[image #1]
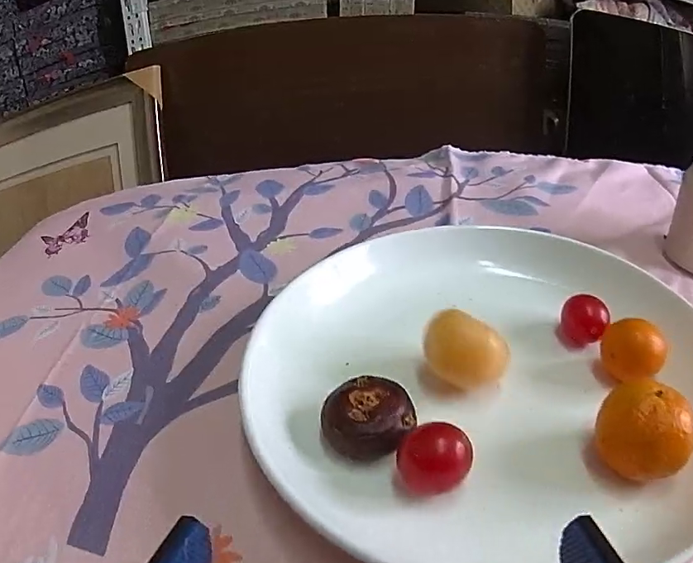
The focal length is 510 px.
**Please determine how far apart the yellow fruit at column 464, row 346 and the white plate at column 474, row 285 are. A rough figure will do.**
Somewhere around 94 mm.

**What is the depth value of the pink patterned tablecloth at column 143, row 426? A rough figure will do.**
Maybe 247 mm.

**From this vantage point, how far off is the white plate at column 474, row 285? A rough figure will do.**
I'd estimate 318 mm.

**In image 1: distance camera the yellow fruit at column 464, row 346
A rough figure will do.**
The camera is 231 mm from the yellow fruit at column 464, row 346.

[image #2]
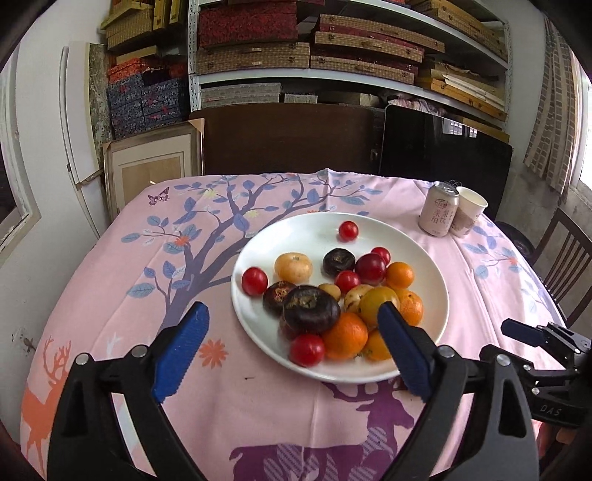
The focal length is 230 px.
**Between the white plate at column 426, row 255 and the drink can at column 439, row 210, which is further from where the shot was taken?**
The drink can, by depth.

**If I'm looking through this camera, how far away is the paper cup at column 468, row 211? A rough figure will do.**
Its depth is about 323 mm.

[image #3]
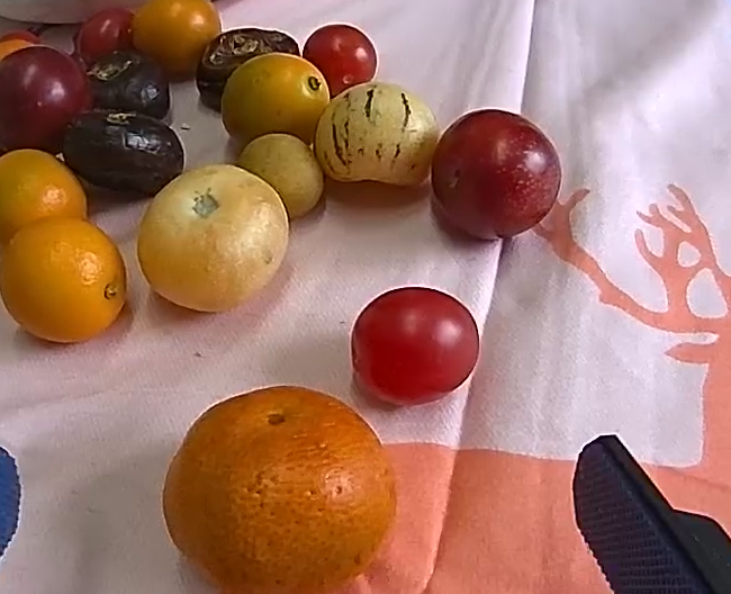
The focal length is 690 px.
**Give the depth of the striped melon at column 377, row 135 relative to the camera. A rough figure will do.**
It's roughly 205 mm from the lens.

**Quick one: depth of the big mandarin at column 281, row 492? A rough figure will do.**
119 mm.

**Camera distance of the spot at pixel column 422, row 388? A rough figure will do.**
Approximately 166 mm.

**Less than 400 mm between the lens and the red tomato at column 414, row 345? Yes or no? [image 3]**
yes

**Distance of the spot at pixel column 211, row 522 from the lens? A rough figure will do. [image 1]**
Around 196 mm.

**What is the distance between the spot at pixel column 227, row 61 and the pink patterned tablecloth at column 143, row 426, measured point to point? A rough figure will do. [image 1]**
They're about 944 mm apart.

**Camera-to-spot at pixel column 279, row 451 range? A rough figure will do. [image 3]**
Its depth is about 124 mm.

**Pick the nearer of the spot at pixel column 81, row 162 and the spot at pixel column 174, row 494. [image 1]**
The spot at pixel column 174, row 494 sits closer.

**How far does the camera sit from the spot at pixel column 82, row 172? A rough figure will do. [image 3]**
Looks like 213 mm.

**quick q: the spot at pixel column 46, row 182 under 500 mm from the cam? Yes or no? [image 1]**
no

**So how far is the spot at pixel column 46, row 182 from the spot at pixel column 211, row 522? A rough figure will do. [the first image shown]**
My estimate is 1098 mm.

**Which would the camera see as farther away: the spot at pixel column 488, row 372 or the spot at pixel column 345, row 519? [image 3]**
The spot at pixel column 488, row 372 is the farther one.

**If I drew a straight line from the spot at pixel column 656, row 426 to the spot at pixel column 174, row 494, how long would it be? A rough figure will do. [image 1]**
Estimated: 213 mm.

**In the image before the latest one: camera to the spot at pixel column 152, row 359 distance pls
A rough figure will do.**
Looks like 64 mm.

